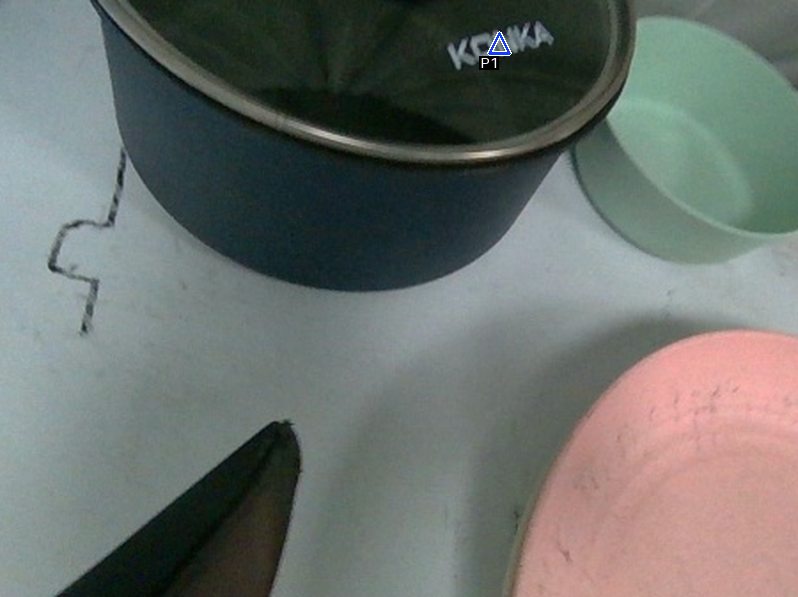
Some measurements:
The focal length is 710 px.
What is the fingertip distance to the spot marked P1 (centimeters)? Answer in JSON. {"answer_cm": 13.2}
